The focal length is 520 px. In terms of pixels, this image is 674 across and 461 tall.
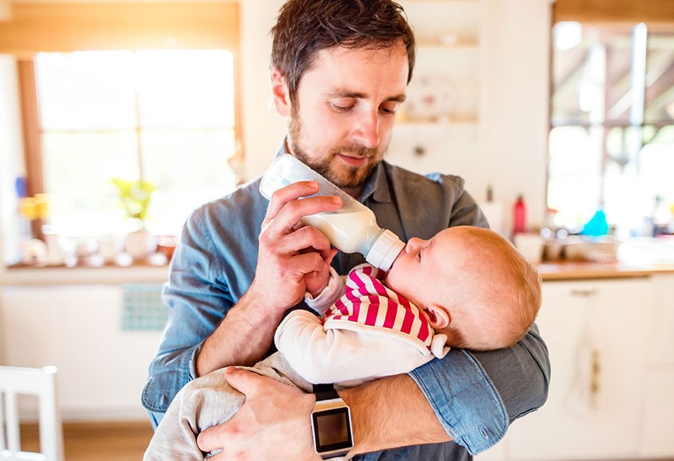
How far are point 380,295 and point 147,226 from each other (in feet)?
8.89

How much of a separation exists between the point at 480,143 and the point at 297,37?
226 centimetres

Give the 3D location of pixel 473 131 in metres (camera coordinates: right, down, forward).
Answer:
(0.81, -0.58, 3.05)

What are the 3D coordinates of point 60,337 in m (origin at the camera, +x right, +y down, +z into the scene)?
(-1.58, 0.61, 2.95)

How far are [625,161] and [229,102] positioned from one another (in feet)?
8.37

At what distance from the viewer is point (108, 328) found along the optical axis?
2.95 meters

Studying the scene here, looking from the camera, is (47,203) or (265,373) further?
(47,203)

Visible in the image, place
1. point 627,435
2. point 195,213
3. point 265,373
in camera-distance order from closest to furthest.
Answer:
1. point 265,373
2. point 195,213
3. point 627,435

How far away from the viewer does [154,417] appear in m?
0.99

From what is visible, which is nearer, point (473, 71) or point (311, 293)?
point (311, 293)

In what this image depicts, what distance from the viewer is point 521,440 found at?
263cm

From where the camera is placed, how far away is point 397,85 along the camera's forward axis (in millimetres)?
1019

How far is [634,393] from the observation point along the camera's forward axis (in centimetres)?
260

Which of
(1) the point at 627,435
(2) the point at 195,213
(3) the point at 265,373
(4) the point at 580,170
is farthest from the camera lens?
(4) the point at 580,170

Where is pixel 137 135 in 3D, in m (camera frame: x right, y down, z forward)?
(-1.24, -0.59, 3.19)

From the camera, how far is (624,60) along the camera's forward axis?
3249mm

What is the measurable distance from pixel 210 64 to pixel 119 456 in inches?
91.0

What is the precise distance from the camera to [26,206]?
306 centimetres

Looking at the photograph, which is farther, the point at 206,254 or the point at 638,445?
the point at 638,445

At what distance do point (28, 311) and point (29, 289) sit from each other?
126 mm

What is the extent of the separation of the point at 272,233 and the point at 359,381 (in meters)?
0.31

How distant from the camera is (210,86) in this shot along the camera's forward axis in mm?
3208

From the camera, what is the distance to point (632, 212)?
11.1 feet
